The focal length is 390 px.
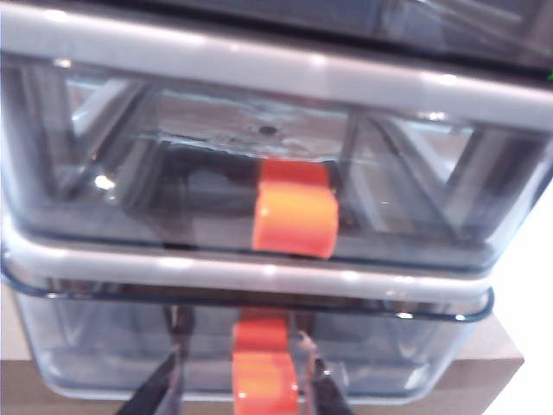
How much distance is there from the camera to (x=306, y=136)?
89 millimetres

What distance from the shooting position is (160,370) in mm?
87

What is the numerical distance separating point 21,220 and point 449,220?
0.106m

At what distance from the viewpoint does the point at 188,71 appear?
0.247ft

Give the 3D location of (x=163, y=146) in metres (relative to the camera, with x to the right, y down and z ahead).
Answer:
(-0.027, -0.014, 0.088)

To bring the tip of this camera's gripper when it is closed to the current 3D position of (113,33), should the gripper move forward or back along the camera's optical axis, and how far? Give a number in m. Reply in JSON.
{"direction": "back", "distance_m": 0.025}

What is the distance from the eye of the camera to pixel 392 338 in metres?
0.126

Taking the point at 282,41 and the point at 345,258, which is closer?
the point at 282,41

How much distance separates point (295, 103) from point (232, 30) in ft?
0.059

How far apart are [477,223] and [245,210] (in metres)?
0.064

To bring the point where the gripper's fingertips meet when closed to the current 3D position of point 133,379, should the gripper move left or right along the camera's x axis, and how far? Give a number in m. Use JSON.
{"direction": "left", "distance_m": 0.037}

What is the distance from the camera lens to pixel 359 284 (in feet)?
0.352

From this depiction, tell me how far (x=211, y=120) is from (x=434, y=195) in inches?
2.35

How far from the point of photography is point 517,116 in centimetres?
8.8

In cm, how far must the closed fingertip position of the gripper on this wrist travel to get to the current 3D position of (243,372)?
1.1

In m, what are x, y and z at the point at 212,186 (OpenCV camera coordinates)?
(-0.017, -0.005, 0.092)

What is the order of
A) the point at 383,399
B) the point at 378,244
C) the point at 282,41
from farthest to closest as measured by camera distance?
the point at 383,399
the point at 378,244
the point at 282,41

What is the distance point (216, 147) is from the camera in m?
0.089

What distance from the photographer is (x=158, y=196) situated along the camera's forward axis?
9.2 cm

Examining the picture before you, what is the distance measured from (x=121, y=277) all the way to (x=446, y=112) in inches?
3.29

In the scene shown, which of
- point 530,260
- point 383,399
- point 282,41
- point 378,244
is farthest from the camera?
point 530,260

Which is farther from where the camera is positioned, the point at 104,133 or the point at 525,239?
the point at 525,239

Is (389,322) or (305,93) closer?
(305,93)

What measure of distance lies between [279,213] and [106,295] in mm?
53

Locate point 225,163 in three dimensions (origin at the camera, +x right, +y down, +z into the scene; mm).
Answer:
(-13, -10, 90)

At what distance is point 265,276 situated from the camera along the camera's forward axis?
0.332 feet

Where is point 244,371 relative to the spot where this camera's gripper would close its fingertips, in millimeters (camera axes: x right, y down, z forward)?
(-1, 5, 9)
